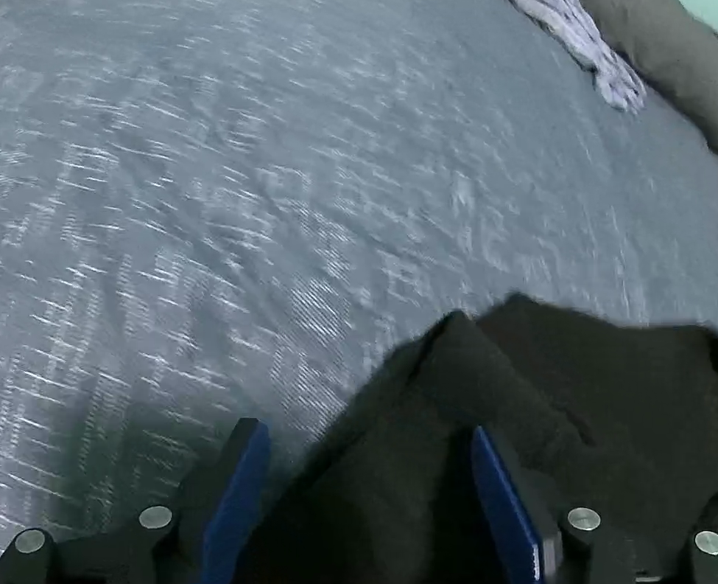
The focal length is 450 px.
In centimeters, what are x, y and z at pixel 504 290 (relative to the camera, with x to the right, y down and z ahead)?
(7.3, -0.1, 21.7)

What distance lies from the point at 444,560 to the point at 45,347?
142mm

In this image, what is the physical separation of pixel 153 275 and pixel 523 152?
0.250m

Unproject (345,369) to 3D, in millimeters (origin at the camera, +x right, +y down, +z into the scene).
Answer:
(-5, 28, 161)

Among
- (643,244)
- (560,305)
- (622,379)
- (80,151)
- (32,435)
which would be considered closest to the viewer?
(32,435)

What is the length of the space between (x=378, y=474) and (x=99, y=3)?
0.895ft

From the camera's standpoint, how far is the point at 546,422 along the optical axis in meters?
0.150

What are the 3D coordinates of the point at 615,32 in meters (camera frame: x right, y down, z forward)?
(0.411, -0.425, 0.554)

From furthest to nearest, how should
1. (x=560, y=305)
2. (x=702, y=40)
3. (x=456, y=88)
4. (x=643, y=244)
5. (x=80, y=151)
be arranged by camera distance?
(x=702, y=40) → (x=643, y=244) → (x=456, y=88) → (x=560, y=305) → (x=80, y=151)

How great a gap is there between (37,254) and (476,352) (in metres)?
0.161

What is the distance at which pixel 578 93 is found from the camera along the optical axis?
0.414 m

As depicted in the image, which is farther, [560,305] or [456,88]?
[456,88]

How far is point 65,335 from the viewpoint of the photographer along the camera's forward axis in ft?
0.397

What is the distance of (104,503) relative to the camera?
0.106 meters

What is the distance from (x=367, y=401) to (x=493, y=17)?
16.92 inches

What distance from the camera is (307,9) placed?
25.4 centimetres

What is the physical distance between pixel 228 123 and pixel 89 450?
14.4 centimetres

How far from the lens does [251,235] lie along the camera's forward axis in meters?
0.167

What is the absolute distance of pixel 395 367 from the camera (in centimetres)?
16.7

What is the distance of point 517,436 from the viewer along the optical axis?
14.5 cm

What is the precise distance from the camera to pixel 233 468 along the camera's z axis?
0.088 metres

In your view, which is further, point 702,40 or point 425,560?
point 702,40

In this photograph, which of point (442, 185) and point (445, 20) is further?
point (445, 20)
